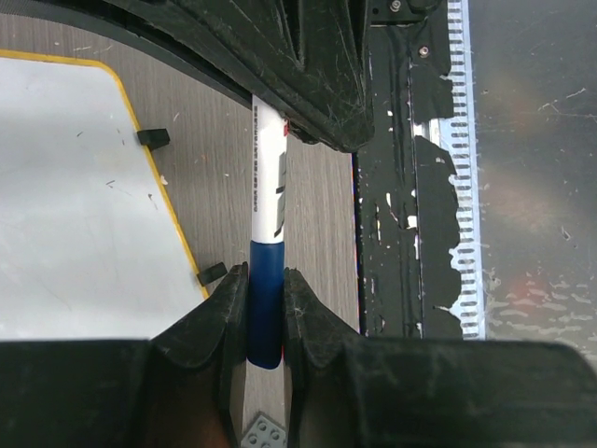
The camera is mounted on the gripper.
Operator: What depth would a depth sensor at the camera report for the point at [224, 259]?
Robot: 40.2 cm
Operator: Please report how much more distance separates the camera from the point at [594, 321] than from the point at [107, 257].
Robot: 14.9 cm
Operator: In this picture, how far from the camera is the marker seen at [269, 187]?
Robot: 12.0 cm
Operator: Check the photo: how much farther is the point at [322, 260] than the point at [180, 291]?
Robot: 6.2 cm
